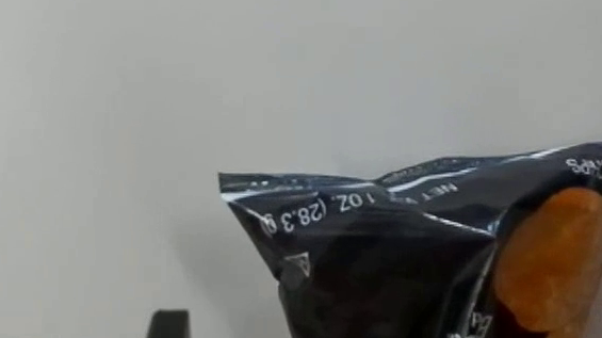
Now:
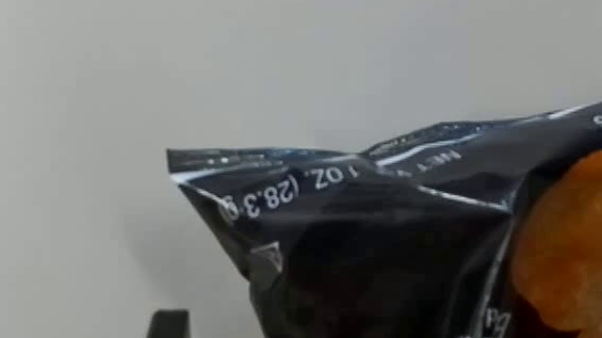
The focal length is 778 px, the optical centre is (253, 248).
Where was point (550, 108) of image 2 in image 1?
[532, 148]
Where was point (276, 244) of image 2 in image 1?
[306, 254]
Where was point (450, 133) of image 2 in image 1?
[449, 167]
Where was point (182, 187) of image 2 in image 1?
[231, 204]
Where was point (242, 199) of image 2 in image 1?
[279, 217]
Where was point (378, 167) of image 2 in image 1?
[390, 194]
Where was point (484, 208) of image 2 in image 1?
[474, 232]
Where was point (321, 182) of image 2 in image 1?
[344, 206]
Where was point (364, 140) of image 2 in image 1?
[379, 169]
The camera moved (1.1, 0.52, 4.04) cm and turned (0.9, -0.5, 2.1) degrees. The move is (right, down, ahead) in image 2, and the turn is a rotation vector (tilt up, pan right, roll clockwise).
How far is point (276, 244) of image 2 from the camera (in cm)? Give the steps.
In image 1: (306, 254)
Lens distortion: small
Without the rotation = (306, 254) rotated by (-0.9, 0.5, -2.1) degrees = (313, 264)
Disparity in x = 313 - 276 = 37 px
Pixels from centre = 313 - 253 = 60 px
Depth = (focal length · move right - pixels from centre · move ahead) / disparity = (778 · 1.1 - 60 · 4.04) / 37 = (855.8 - 242.4) / 37 = 613.4 / 37 = 16.6 cm
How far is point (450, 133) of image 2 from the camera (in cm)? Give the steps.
In image 1: (449, 167)
Lens distortion: small
Without the rotation = (449, 167) rotated by (-0.9, 0.5, -2.1) degrees = (453, 172)
Disparity in y = 172 - 133 = 39 px
Pixels from centre = 172 - 248 = -76 px
Depth = (focal length · move down - pixels from centre · move ahead) / disparity = (778 · 0.52 - (-76) · 4.04) / 39 = (404.56 - (-307.04)) / 39 = 711.6 / 39 = 18.2 cm
